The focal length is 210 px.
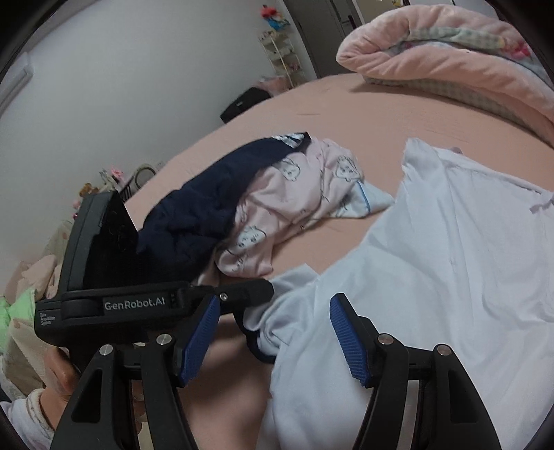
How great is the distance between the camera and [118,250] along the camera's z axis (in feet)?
0.433

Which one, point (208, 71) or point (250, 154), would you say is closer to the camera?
point (250, 154)

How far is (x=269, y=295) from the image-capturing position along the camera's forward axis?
0.496 feet

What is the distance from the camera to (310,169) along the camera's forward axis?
0.826 ft

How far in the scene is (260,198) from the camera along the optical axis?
0.225 metres

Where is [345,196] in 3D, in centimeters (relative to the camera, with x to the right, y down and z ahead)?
(8.1, -5.2, 23.9)

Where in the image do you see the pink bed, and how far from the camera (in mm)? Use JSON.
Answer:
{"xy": [346, 114], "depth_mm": 453}

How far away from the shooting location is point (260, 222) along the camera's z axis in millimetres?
219

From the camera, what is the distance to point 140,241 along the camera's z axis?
7.65 inches

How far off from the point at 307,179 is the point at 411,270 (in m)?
0.157

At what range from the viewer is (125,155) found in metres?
1.387

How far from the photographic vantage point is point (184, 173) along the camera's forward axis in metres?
0.544

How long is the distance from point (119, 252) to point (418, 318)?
226 mm

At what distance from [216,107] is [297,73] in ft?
3.788

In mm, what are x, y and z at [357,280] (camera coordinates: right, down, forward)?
(59, 30, 147)

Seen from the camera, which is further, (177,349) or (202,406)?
(202,406)

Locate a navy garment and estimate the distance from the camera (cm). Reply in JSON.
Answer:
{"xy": [208, 208], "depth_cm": 20.5}

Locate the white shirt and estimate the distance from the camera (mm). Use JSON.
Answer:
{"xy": [433, 263], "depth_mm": 148}

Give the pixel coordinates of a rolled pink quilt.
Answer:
(450, 59)

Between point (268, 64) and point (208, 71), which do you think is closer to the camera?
point (208, 71)
